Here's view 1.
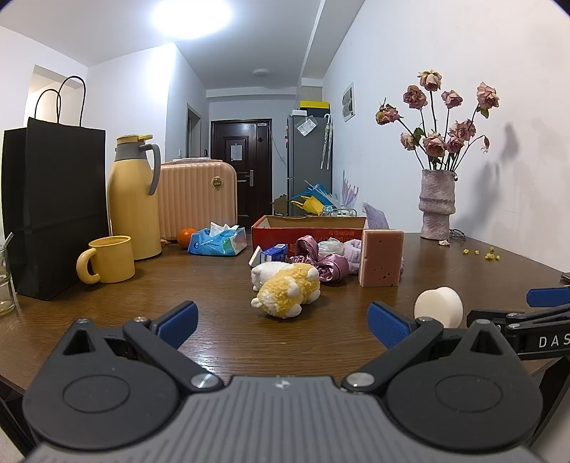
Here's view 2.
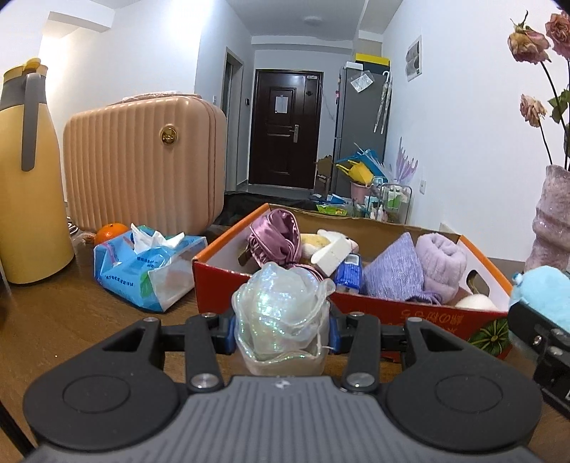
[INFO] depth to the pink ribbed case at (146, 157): 343mm
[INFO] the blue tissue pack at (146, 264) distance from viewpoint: 259mm
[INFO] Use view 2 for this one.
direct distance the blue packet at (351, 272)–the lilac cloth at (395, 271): 50mm
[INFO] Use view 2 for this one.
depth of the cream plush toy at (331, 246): 281mm
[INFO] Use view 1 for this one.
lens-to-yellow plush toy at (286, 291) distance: 330mm
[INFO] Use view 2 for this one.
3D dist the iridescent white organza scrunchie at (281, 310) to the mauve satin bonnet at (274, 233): 175mm
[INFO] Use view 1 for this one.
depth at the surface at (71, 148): 387mm
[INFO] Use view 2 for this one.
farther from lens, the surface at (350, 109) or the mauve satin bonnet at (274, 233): the surface at (350, 109)
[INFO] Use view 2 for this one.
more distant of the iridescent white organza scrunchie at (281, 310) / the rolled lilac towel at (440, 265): the rolled lilac towel
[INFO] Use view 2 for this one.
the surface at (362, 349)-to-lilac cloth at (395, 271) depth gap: 187mm
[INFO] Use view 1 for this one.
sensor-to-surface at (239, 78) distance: 3866mm
